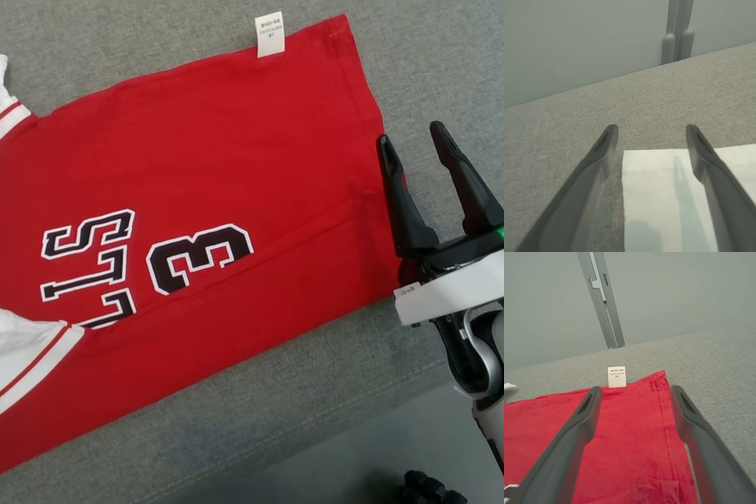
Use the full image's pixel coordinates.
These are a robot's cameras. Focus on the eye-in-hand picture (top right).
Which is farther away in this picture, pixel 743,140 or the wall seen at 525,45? wall seen at 525,45
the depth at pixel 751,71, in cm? 19.3
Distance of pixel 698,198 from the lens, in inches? 4.8
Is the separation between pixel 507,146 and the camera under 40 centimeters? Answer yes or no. Yes
